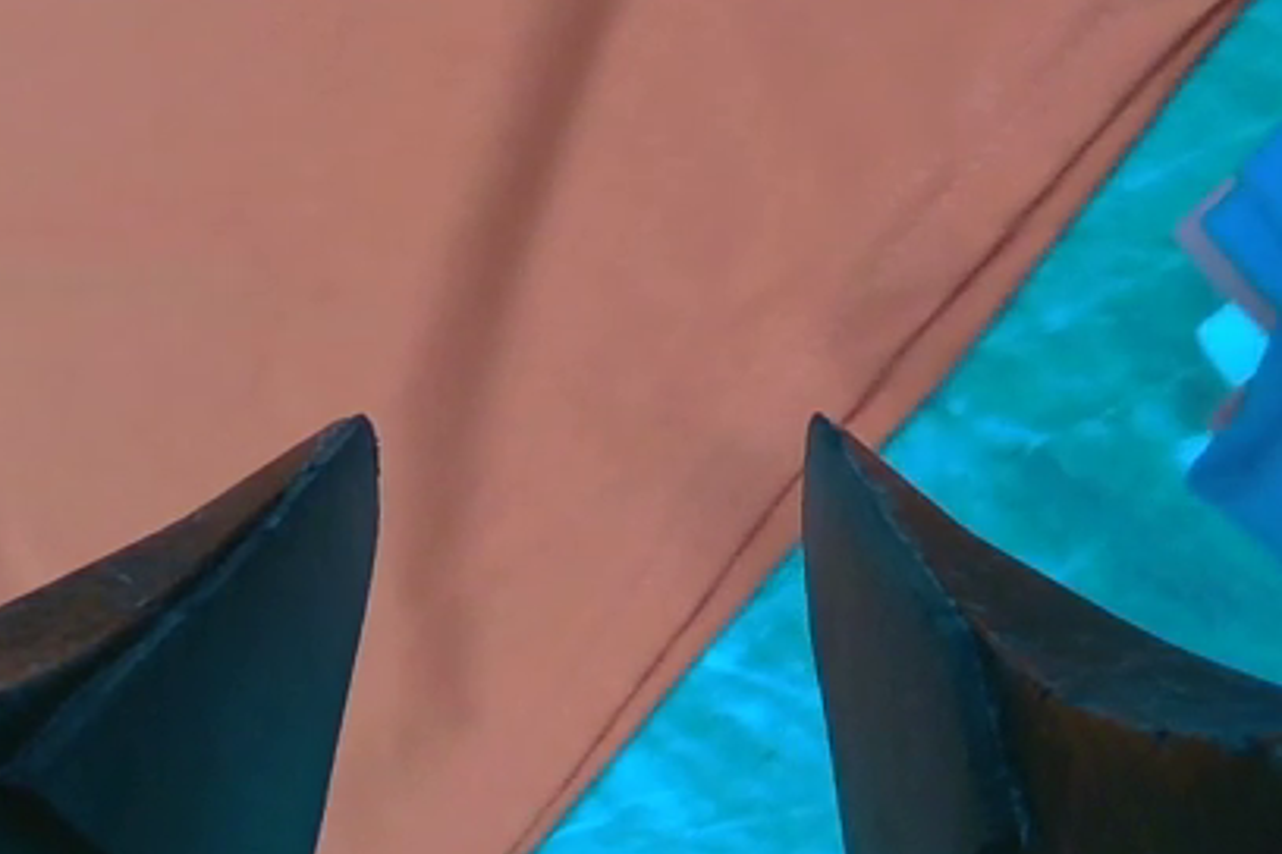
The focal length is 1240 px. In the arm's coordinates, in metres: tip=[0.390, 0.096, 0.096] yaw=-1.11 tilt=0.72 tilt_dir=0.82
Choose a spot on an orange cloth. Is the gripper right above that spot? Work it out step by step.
Orange cloth: at (545, 7)
Where the gripper would land: (736, 310)
Gap right in the picture ≈ -0.037 m
Gap up in the picture ≈ 0.054 m
Picture right, in the arm's axes = (cos(yaw), sin(yaw)) = (cos(-1.11), sin(-1.11)) = (0.445, -0.896)
Picture up, in the arm's axes = (-sin(yaw), cos(yaw)) = (0.896, 0.445)
Move = gap right · picture right + gap up · picture up = -0.037 · (0.445, -0.896) + 0.054 · (0.896, 0.445) = (0.032, 0.057) m
Target = tip + move = (0.390, 0.096) + (0.032, 0.057) = (0.422, 0.153) m
Length of the move = √(0.032² + 0.057²) = 0.065 m
Lined up (within 0.02 m)? 0.065 ≥ 0.02, so no
